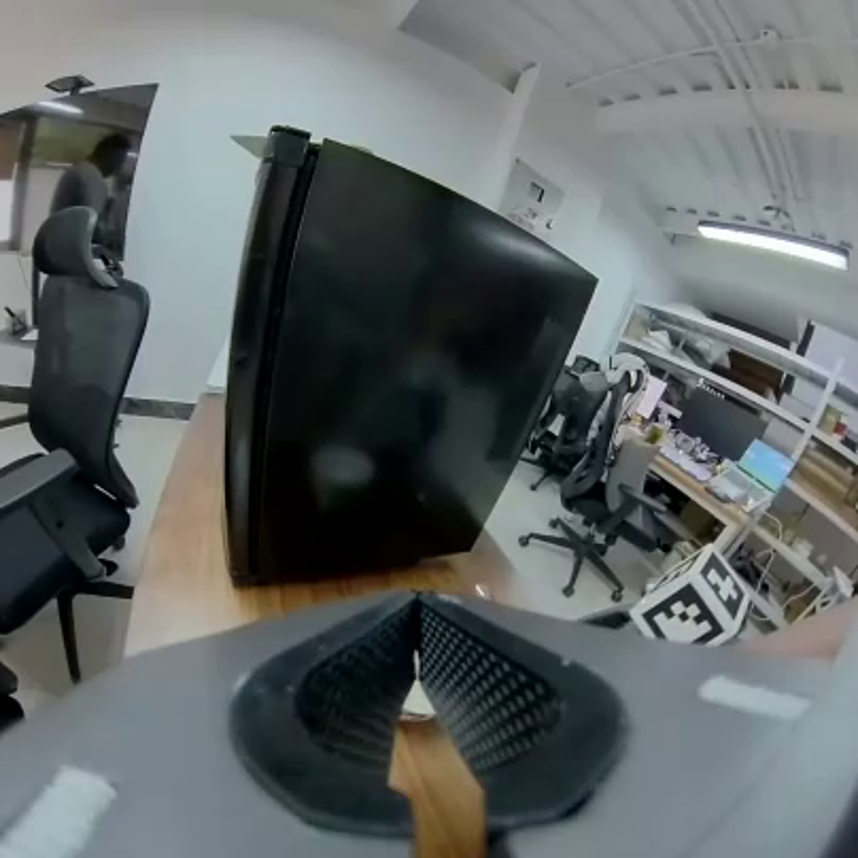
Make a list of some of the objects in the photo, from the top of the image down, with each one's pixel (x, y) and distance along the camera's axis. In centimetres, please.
1. black mini fridge: [398, 342], 28.9 cm
2. black office chair: [578, 398], 216.7 cm
3. black office chair: [610, 512], 141.4 cm

